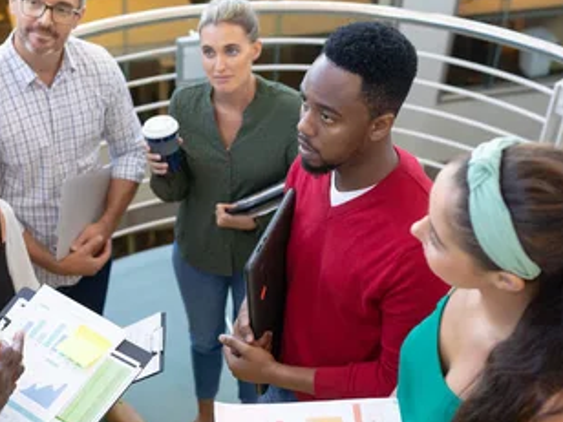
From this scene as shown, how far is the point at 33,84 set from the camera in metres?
2.47

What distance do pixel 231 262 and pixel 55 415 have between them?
1018mm

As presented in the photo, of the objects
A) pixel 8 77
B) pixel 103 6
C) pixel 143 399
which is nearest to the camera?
pixel 8 77

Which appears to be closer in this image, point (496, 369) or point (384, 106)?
point (496, 369)

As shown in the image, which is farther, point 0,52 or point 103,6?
point 103,6

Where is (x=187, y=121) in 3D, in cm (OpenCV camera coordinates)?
(-30, -28, 265)

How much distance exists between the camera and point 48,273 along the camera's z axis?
2.72 m

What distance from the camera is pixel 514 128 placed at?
8.34 meters

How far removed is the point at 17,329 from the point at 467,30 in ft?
8.59

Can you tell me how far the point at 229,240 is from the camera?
2.72 m

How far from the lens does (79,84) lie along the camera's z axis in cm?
257

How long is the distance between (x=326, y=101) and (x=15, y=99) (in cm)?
101

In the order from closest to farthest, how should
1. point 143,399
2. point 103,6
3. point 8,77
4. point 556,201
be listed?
1. point 556,201
2. point 8,77
3. point 143,399
4. point 103,6

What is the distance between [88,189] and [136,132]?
0.92 ft

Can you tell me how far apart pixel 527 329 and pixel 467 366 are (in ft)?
0.58

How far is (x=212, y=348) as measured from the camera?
3.02 m

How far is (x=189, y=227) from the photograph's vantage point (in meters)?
2.77

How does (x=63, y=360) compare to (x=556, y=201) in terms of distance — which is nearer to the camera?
(x=556, y=201)

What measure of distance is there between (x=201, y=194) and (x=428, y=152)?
5.61m

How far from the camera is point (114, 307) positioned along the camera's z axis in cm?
384

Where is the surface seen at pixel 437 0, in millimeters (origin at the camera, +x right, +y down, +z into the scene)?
(1281, -1739, 7325)

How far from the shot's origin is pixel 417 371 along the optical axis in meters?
1.69

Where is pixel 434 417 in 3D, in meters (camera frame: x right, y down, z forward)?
(0.28, 0.39, 1.61)
